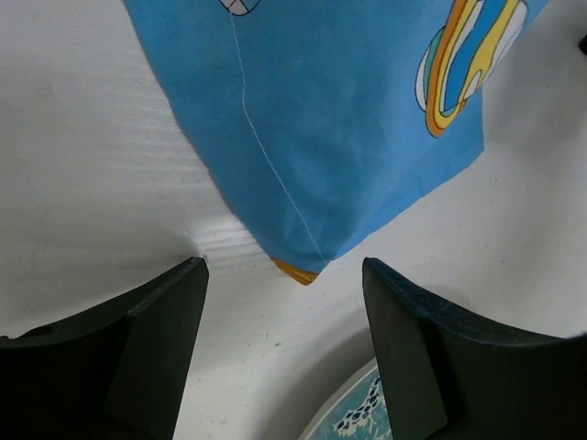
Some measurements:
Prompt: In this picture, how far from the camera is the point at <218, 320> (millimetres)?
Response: 171 mm

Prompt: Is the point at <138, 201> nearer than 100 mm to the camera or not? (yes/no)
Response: no

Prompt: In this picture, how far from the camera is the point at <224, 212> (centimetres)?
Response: 14.9 cm

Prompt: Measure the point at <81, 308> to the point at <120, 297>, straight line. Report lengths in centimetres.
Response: 5.4 cm

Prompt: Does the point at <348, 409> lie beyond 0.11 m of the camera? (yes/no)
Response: yes

